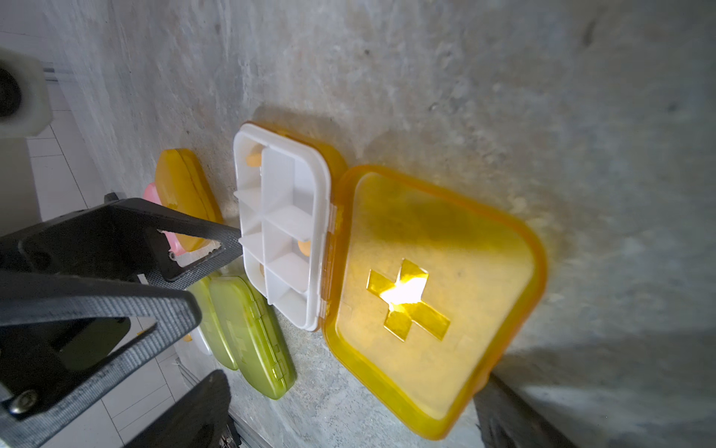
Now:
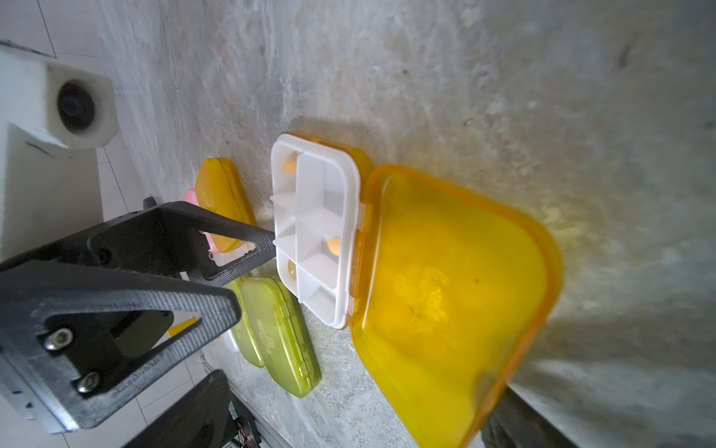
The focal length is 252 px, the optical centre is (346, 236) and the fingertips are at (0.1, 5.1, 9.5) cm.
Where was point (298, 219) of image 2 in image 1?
[265, 218]
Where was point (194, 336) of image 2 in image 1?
[149, 342]
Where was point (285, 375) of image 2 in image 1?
[258, 377]
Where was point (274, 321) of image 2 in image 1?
[244, 322]
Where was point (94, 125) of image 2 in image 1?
[21, 112]
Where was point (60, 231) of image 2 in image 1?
out of view
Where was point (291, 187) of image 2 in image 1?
[256, 182]
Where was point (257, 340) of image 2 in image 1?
[228, 342]
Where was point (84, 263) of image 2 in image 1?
[13, 269]
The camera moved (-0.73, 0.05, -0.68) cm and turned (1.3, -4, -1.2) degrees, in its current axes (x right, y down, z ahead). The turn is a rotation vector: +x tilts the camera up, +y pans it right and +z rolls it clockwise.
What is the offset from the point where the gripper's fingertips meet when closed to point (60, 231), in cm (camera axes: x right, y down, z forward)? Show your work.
Match in image 1: out of view, so can't triangulate
Depth ≈ 13.6 cm
Right of the camera = (x - centre x) · depth / focal length = (60 - 346) · 13.6 / 252 = -15.4 cm
Down from the camera = (y - centre y) · depth / focal length = (231 - 236) · 13.6 / 252 = -0.3 cm
From the fingertips = (right, down, depth) - fingertips = (-15.4, -0.3, 13.6) - (0.1, 5.1, 9.5) = (-15.5, -5.4, 4.1) cm
Between the fingers? no
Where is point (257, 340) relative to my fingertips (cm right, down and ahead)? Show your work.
Match in image 1: (228, 342)
Lens distortion: small
Corrected for the turn = (228, 342) rotated by (-1.3, 4, 1.2) degrees = (246, 343)
Disparity in x = 246 - 257 = -11 px
Pixels from centre = 246 - 346 = -100 px
Depth = (focal length · move right - pixels from centre · move ahead) / disparity = (252 · (-0.73) - (-100) · (-0.68)) / (-11) = (-183.96 - 68) / (-11) = -251.96 / (-11) = 22.9 cm
Right of the camera ≈ -8.1 cm
Down from the camera ≈ 8.8 cm
From the fingertips = (right, down, depth) - fingertips = (-8.1, 8.8, 22.9) - (0.1, 5.1, 9.5) = (-8.2, 3.7, 13.4) cm
Between the fingers? no
